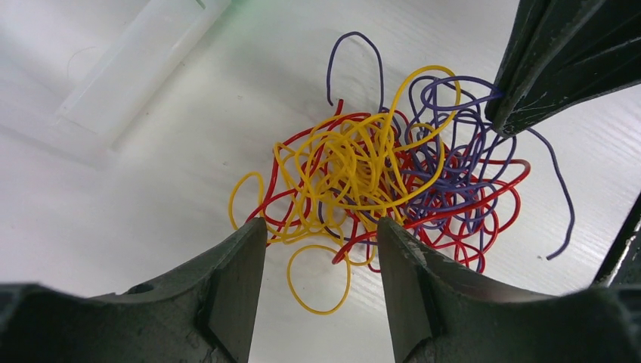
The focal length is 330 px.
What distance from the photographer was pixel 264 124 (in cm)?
21.3

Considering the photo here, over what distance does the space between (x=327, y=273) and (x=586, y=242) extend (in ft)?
0.627

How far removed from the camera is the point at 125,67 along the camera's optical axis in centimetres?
16.9

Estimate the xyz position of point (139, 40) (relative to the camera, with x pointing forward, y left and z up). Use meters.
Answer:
(0.167, 0.096, 0.073)

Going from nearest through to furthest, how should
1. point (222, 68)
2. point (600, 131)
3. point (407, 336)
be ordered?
point (407, 336)
point (222, 68)
point (600, 131)

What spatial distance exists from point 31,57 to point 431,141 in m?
0.254

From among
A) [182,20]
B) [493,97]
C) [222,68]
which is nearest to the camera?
[493,97]

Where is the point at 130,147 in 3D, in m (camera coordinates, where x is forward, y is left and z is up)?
(0.206, 0.124, 0.022)

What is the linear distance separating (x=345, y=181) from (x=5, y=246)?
0.214 meters

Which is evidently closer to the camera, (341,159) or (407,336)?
(407,336)

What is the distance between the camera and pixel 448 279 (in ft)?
0.255

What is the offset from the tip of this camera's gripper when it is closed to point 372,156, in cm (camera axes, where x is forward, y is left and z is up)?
(3.3, -2.8, 3.3)

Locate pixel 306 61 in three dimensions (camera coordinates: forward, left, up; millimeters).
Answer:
(215, 13, 80)

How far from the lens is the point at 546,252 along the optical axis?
0.233 m

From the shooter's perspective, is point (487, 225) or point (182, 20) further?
point (487, 225)

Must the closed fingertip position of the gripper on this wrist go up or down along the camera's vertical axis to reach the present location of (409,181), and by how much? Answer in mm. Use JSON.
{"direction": "up", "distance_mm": 19}

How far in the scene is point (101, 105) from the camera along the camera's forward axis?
0.169m

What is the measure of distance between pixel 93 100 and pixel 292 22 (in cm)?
12.5

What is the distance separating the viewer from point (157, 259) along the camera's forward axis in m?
0.209

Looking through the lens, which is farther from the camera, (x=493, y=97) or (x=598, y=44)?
(x=493, y=97)

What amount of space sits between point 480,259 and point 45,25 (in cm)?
31.8

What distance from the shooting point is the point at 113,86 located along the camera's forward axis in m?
0.169

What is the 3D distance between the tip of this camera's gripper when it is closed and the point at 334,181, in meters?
0.049

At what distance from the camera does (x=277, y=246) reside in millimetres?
215

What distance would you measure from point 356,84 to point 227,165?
0.329 feet

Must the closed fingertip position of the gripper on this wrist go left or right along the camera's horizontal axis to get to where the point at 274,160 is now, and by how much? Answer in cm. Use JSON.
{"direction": "left", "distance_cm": 3.2}

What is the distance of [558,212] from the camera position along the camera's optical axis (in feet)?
0.765
